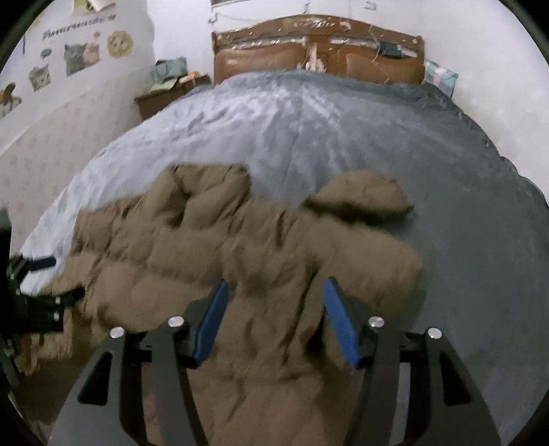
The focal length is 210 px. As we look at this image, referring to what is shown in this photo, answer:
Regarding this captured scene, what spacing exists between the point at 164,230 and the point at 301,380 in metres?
0.231

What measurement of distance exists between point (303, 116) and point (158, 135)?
21.79 inches

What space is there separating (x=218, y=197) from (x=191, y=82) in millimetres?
1772

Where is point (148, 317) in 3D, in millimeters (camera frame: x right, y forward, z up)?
(-138, 179, -95)

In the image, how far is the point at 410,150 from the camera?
18.95 inches

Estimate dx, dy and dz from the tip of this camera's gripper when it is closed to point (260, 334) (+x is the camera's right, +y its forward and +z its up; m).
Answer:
(-0.015, 0.044, -0.060)

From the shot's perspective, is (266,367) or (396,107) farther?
(396,107)

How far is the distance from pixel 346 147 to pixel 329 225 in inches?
13.11

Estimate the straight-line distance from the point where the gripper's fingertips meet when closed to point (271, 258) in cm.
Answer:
8.7

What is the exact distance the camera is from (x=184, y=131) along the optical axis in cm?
65.7

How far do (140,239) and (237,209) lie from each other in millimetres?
151

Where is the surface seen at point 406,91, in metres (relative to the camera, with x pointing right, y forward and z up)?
(0.869, 0.974, 0.913)

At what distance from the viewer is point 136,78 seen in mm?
1308

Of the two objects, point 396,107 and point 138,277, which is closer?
point 138,277

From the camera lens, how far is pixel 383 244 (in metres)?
0.219

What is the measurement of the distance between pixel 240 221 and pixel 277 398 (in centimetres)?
22.9

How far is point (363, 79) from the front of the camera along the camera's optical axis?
122.6 cm

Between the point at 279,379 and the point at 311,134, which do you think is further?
the point at 311,134

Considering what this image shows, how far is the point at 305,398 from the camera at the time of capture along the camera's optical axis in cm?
14.0

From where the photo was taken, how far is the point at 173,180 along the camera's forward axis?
0.353m

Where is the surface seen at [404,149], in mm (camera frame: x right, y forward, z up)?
(366, 486, 226)

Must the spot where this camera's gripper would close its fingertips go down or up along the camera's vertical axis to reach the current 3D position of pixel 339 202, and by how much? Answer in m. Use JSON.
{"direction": "up", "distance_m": 0.074}

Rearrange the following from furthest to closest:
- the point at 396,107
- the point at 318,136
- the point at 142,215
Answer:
the point at 396,107 → the point at 318,136 → the point at 142,215

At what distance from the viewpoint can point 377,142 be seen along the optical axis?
51.1cm

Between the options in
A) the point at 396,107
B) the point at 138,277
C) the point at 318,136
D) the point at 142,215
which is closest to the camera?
the point at 138,277

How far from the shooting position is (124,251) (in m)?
0.233

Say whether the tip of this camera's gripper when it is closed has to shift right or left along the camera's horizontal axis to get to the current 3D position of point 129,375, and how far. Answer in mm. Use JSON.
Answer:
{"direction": "left", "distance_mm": 53}
